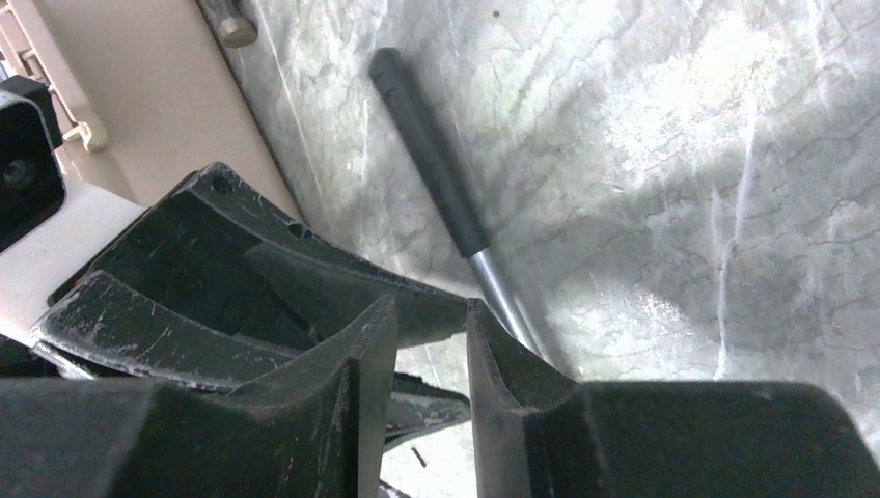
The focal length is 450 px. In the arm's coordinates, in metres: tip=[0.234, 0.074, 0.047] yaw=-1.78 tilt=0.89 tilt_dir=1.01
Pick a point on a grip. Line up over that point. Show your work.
Grip: pixel (431, 166)
Spot straight below the gripper: (508, 260)
Offset right in the picture ~ -0.036 m
Offset up in the picture ~ 0.028 m
Picture right, in the arm's axes = (cos(yaw), sin(yaw)) = (cos(-1.78), sin(-1.78)) = (-0.208, -0.978)
Picture up, in the arm's axes = (-sin(yaw), cos(yaw)) = (0.978, -0.208)
Move = offset right * picture right + offset up * picture up = -0.036 * (-0.208, -0.978) + 0.028 * (0.978, -0.208) = (0.035, 0.029) m
Target = tip + move = (0.234, 0.074) + (0.035, 0.029) = (0.269, 0.103) m
Distance to move = sqrt(0.035**2 + 0.029**2) = 0.045 m
Lined up already (within 0.02 m)? 0.045 >= 0.02, so no
